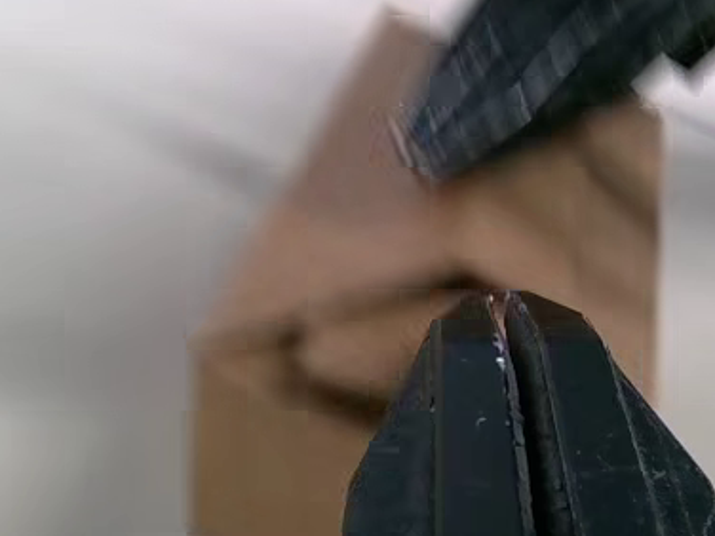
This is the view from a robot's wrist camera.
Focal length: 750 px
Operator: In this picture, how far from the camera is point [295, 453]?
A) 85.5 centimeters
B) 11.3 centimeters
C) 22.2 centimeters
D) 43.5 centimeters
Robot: B) 11.3 centimeters
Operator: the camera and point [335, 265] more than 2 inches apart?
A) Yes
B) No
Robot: A) Yes
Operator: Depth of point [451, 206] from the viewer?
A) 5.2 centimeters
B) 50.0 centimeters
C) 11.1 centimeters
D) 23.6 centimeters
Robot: C) 11.1 centimeters
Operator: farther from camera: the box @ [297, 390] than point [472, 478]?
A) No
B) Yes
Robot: B) Yes
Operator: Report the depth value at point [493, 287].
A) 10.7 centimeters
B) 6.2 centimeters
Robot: A) 10.7 centimeters
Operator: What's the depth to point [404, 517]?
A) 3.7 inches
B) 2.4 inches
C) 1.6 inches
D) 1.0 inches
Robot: B) 2.4 inches
